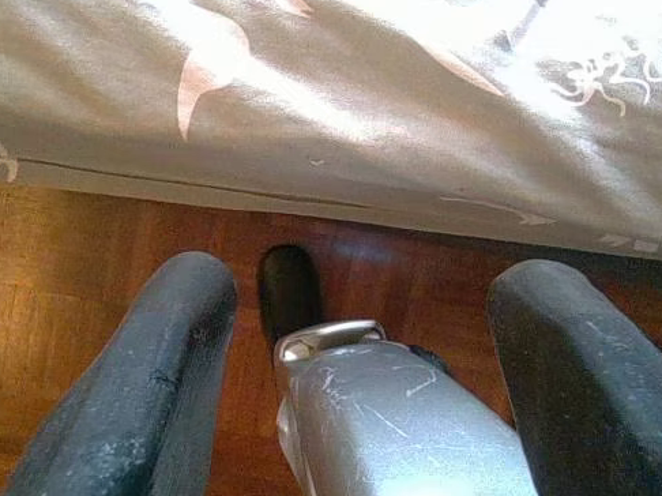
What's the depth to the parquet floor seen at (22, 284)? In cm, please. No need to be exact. 66 centimeters.
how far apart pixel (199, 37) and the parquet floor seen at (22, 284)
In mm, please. 563 millimeters.
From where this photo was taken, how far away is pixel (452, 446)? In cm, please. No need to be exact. 17 centimeters.
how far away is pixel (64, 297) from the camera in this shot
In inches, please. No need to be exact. 26 inches.
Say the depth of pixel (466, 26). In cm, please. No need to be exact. 22 centimeters.
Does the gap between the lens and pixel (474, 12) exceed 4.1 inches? Yes.
